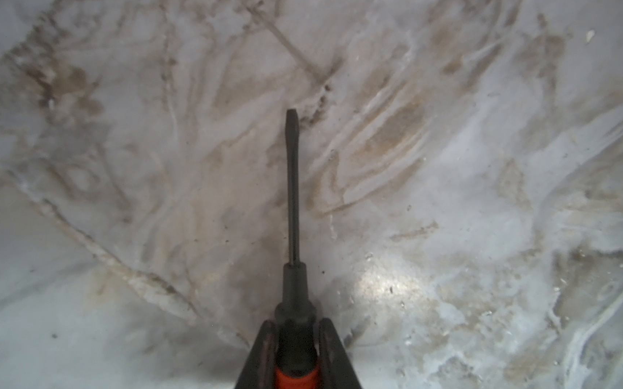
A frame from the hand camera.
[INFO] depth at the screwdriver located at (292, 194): 83 millimetres
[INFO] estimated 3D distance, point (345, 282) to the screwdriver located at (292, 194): 37 millimetres
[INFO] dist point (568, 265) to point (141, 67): 167 millimetres
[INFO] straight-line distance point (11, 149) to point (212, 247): 70 millimetres
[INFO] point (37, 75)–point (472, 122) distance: 142 millimetres
